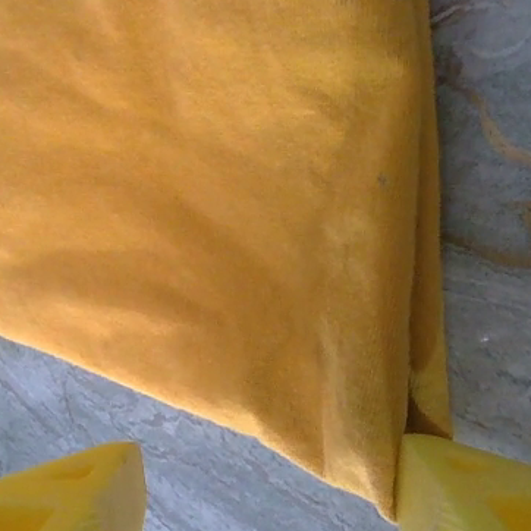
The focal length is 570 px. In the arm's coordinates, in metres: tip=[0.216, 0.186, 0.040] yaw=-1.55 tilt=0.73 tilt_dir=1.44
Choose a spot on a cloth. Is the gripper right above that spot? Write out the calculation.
Cloth: at (145, 115)
Spot straight below the gripper: (322, 422)
Gap right in the picture ≈ -0.047 m
Gap up in the picture ≈ 0.051 m
Picture right, in the arm's axes = (cos(yaw), sin(yaw)) = (cos(-1.55), sin(-1.55)) = (0.021, -1.000)
Picture up, in the arm's axes = (-sin(yaw), cos(yaw)) = (1.000, 0.021)
Move = gap right * picture right + gap up * picture up = -0.047 * (0.021, -1.000) + 0.051 * (1.000, 0.021) = (0.050, 0.048) m
Target = tip + move = (0.216, 0.186) + (0.050, 0.048) = (0.266, 0.234) m
Distance to move = sqrt(0.050^2 + 0.048^2) = 0.069 m
Lined up (within 0.02 m)? 0.069 >= 0.02, so no
